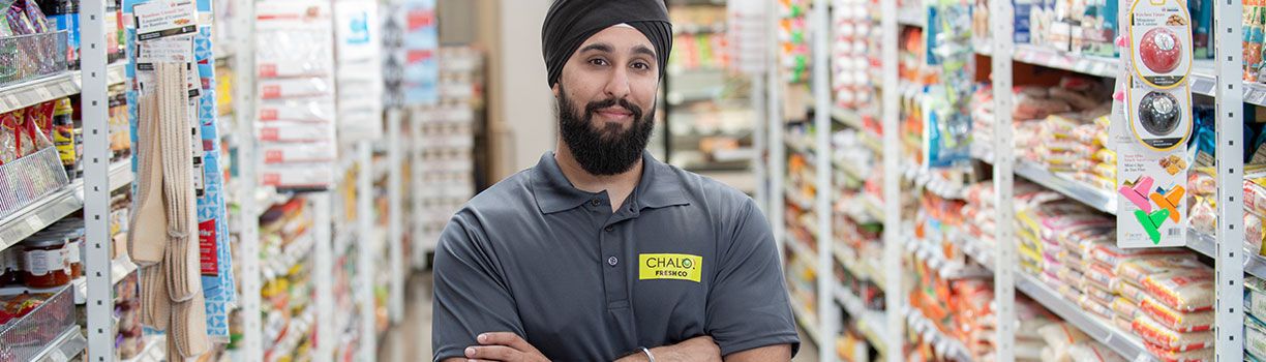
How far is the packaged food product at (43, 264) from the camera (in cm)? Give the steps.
Edge pixels: (45, 235), (45, 288)
Real span ≈ 11.7 cm
Apparent span = 288 - 235 = 53 px
Focal length ≈ 1400 px
Distance from the camera = focal length * real span / apparent span = 1400 * 11.7 / 53 = 309.1 cm
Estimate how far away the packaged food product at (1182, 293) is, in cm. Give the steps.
Edge pixels: (1144, 291), (1214, 285)
Real span ≈ 16.4 cm
Apparent span = sqrt((1214 - 1144)^2 + (291 - 285)^2) = 70 px
Distance from the camera = focal length * real span / apparent span = 1400 * 16.4 / 70 = 328.0 cm
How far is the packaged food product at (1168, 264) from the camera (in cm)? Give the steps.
Edge pixels: (1118, 276), (1203, 264)
Real span ≈ 21.6 cm
Apparent span = sqrt((1203 - 1118)^2 + (276 - 264)^2) = 86 px
Distance from the camera = focal length * real span / apparent span = 1400 * 21.6 / 86 = 351.6 cm
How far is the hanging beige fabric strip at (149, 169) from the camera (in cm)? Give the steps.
Edge pixels: (155, 95), (140, 264)
Real span ≈ 35.2 cm
Apparent span = sqrt((155 - 140)^2 + (264 - 95)^2) = 170 px
Distance from the camera = focal length * real span / apparent span = 1400 * 35.2 / 170 = 289.9 cm
